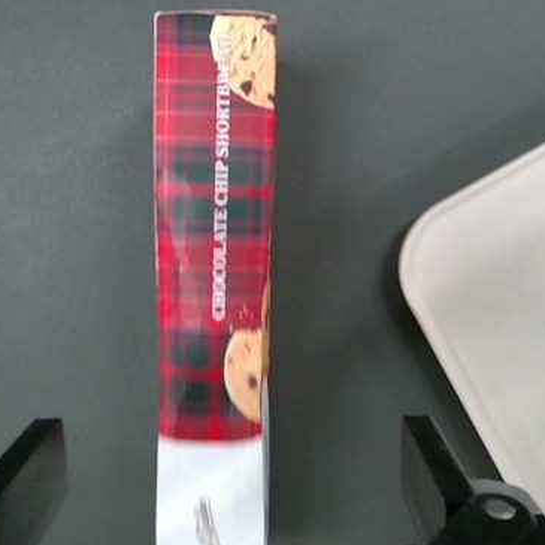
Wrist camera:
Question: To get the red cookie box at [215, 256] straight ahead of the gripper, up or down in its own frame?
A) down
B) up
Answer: B

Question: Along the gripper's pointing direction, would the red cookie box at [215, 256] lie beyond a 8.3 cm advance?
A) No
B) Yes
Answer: A

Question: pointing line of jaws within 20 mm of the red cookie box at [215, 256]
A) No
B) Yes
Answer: A

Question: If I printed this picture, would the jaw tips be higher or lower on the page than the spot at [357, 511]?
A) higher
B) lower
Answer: A

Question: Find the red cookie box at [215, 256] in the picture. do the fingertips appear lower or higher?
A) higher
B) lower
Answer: B

